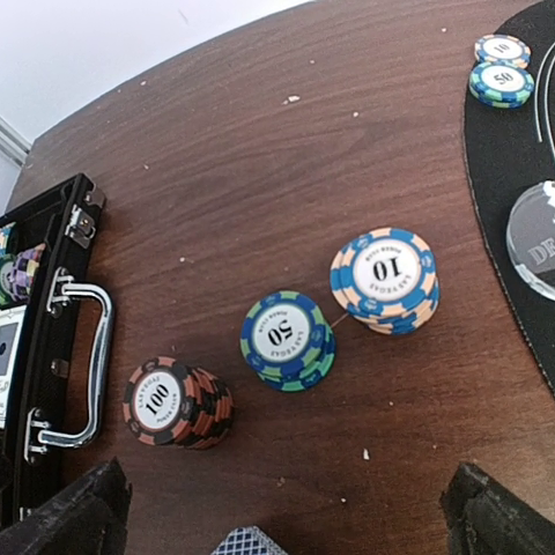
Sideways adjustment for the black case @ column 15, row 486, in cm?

15.3 cm to the left or so.

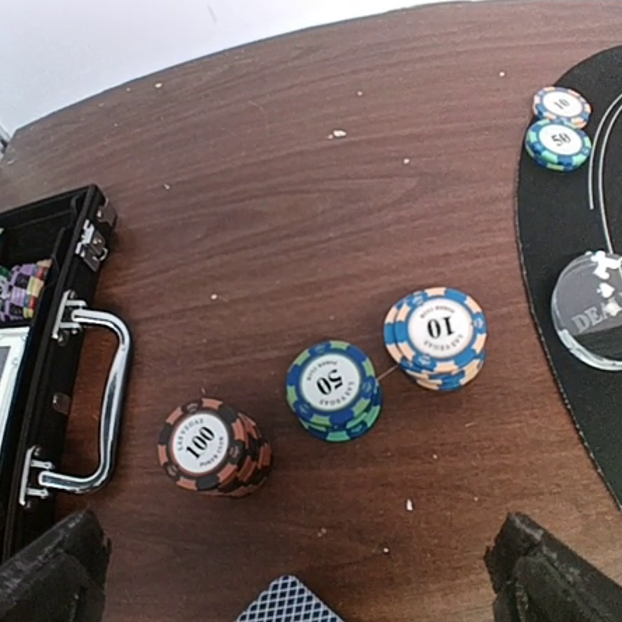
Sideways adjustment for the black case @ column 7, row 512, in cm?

14.3 cm to the left or so.

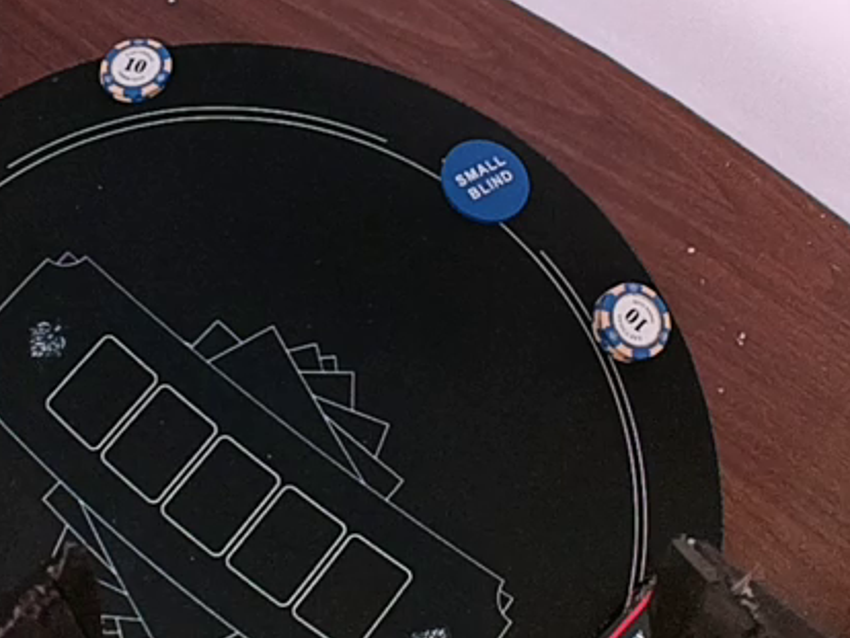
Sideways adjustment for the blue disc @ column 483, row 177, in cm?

5.6 cm to the right or so.

